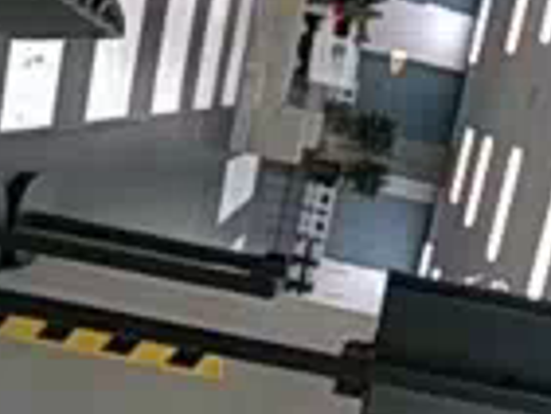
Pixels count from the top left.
how far away is the spot at (228, 134) from the camera in this shot
[feet]
19.1 feet, roughly.
which is nearer, the spot at (193, 294) or the spot at (201, 228)
The nearer one is the spot at (193, 294).
From this vantage point, how far off is the spot at (134, 165)? [feet]
It's 12.5 feet away.
Could you estimate how far the spot at (310, 224) is from the camera? [feet]
About 26.0 feet.
Which object lies further away from the lens, the spot at (41, 326) or the spot at (197, 177)?
The spot at (197, 177) lies farther out.
Can you estimate how far the spot at (41, 326) is from the spot at (310, 224)? [feet]
Somewhere around 18.4 feet.
